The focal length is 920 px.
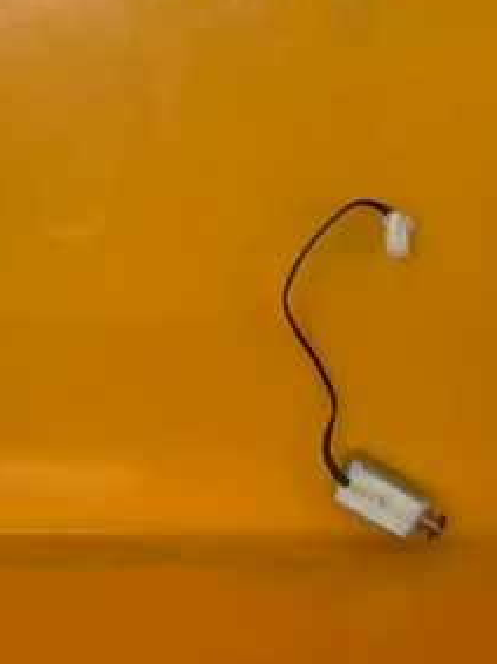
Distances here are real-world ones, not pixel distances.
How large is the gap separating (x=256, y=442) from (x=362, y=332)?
0.117ft

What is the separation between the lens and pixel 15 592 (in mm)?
206

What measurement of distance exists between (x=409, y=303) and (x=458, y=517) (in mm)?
54

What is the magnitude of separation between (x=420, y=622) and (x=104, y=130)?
0.404ft

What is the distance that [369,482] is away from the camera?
0.679 ft

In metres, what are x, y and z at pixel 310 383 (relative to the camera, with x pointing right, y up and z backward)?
(0.014, -0.012, -0.212)

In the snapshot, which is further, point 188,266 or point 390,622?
point 188,266

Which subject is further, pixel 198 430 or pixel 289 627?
pixel 198 430

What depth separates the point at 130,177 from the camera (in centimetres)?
20.6

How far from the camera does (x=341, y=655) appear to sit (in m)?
0.177

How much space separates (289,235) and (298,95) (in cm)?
2.9

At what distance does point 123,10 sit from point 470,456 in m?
0.121

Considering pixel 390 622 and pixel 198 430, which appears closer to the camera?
pixel 390 622

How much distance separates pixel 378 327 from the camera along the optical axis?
20.9cm

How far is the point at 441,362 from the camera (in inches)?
8.24

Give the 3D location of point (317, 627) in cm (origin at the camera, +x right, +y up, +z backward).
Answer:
(1.4, -6.2, -18.7)

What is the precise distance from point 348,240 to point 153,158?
44mm

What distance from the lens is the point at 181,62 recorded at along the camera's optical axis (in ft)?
0.657

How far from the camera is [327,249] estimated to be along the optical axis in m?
0.206

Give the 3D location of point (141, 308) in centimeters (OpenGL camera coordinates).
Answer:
(-2.3, 0.5, -21.1)

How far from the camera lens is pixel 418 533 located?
0.713 feet
